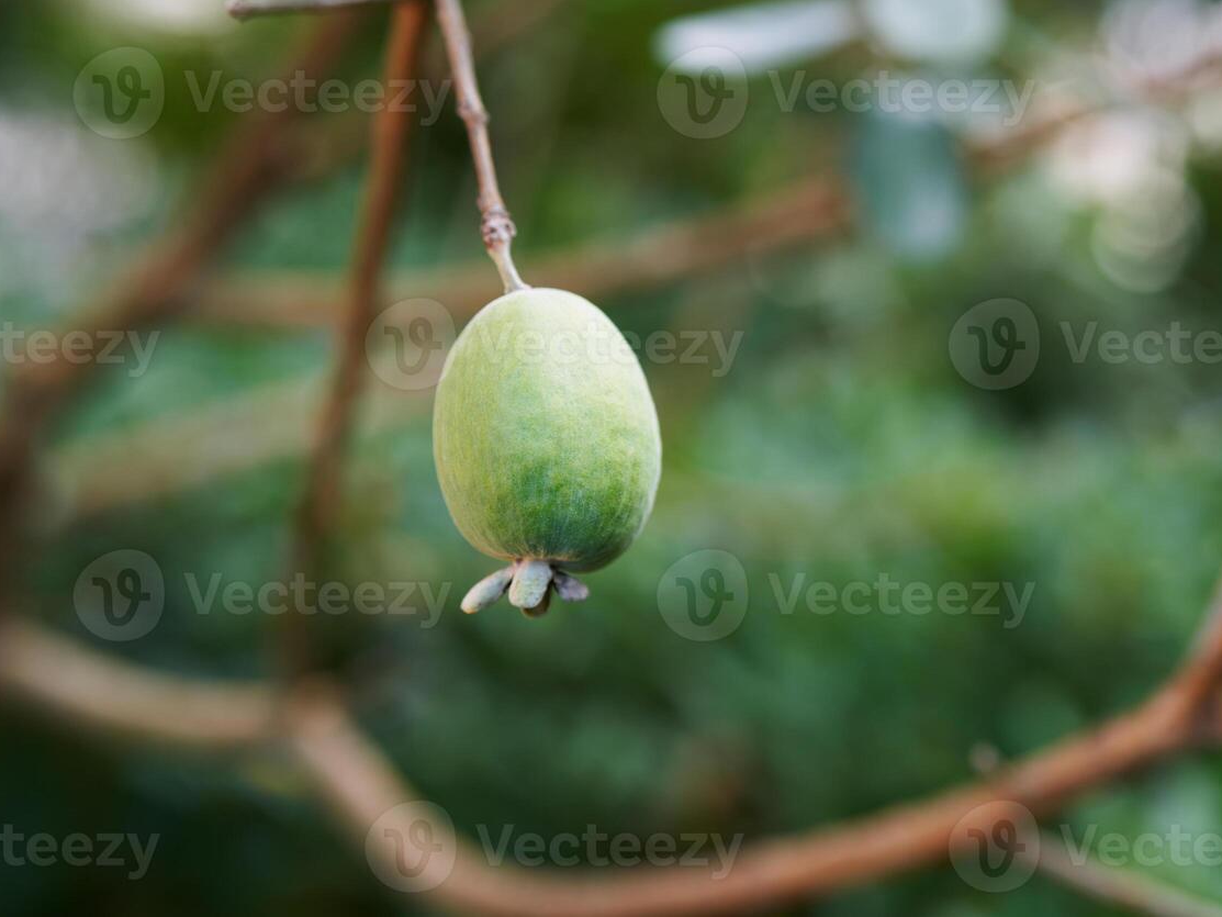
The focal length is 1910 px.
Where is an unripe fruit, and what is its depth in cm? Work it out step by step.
Location: (545, 445)
Edges: (541, 290), (545, 606)
Size in pixels = √((545 - 541)² + (606 - 290)²) = 316 px
Actual size ≈ 5.1 cm
Distance = focal length × actual size / size in pixels = 1910 × 5.1 / 316 = 30.8 cm
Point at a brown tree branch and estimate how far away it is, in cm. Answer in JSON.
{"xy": [363, 277], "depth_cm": 41.4}
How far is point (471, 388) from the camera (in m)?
0.310
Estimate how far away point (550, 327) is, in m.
0.310
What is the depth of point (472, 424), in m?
0.308
